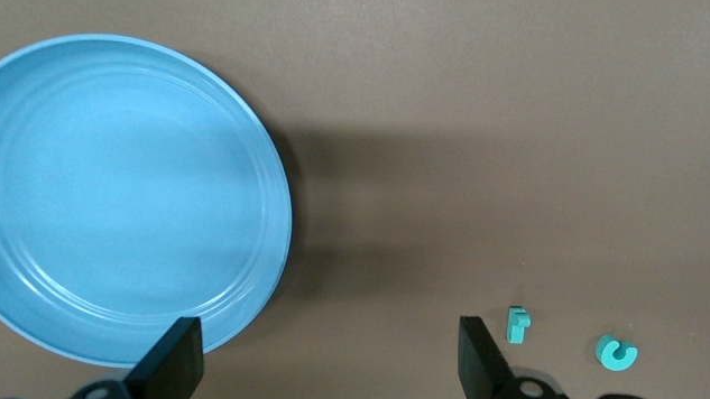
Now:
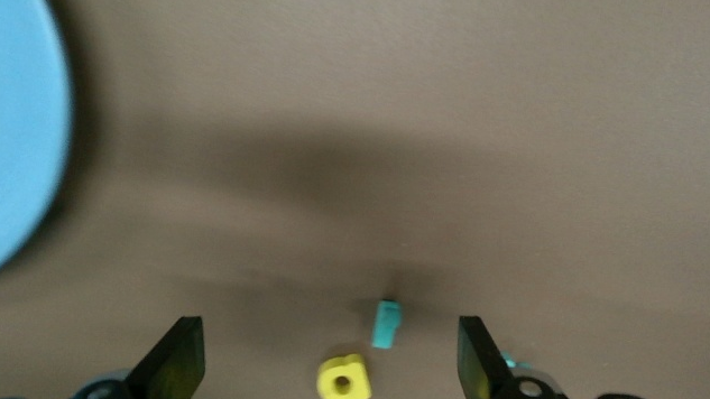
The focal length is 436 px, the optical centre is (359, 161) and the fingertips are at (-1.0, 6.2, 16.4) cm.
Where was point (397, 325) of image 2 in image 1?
[527, 324]
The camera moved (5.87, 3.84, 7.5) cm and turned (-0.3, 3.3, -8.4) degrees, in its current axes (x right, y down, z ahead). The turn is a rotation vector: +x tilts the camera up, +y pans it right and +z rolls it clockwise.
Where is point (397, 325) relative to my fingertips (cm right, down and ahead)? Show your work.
In image 1: (527, 324)
Lens distortion: small
Without the rotation = (527, 324) rotated by (0.3, -3.3, 8.4) degrees = (474, 339)
Parallax in x = 474 − 397 = 77 px
Pixels from centre = 474 − 359 = 115 px
Depth = (focal length × move right − pixels from centre × move ahead) / parallax = (436 × 5.87 − 115 × 7.5) / 77 = (2559.32 − 862.5) / 77 = 1696.82 / 77 = 22.0 cm
Right of the camera = (x − centre x) × depth / focal length = (397 − 359) × 22.0 / 436 = 1.9 cm
Down from the camera = (y − centre y) × depth / focal length = (325 − 161) × 22.0 / 436 = 8.3 cm
From the fingertips = (right, down, depth) − fingertips = (1.9, 8.3, 22.0) − (-1.0, 6.2, 16.4) = (2.9, 2.1, 5.6) cm
Would the fingertips close on that exact spot? no
